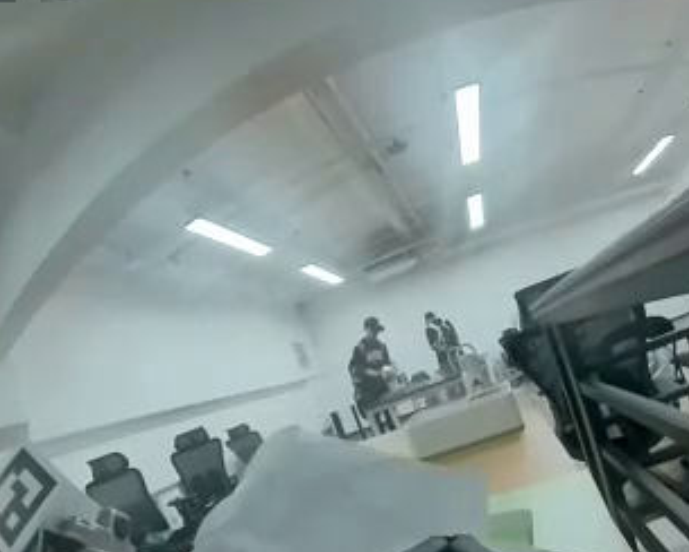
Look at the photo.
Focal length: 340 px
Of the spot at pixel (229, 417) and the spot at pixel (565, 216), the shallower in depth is the spot at pixel (229, 417).
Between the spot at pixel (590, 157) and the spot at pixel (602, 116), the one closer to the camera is the spot at pixel (602, 116).
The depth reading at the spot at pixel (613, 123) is 3.31 metres.
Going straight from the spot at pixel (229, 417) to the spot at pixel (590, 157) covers 5.58 metres.
